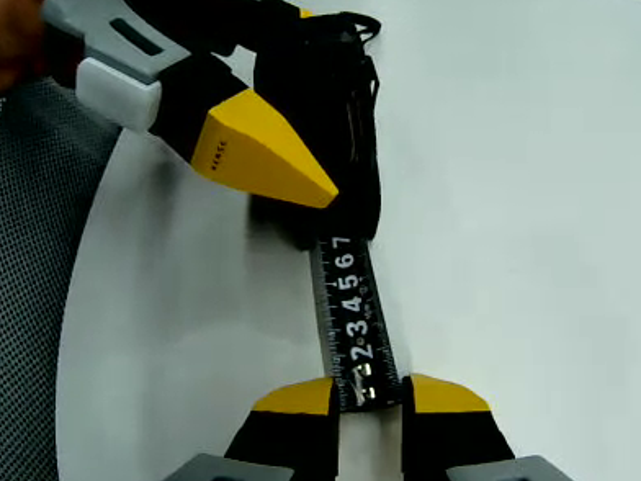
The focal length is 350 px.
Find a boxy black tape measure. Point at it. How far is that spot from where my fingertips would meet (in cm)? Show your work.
Where the fingertips would meet: pixel (381, 365), depth ≈ 12.5 cm
Boxy black tape measure: pixel (355, 341), depth ≈ 11.5 cm
Forward = object depth - fingertip depth = 11.5 - 12.5 = -1.0 cm
Right of the fingertips ≈ -1.0 cm
Down from the fingertips ≈ -1.5 cm
Straight-line distance = √(forward² + right² + down²) = √((-1.0)² + (-1.0)² + (-1.5)²) = 2.1 cm
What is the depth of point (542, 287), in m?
0.141
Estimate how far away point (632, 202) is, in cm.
16.2
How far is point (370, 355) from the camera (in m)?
0.113
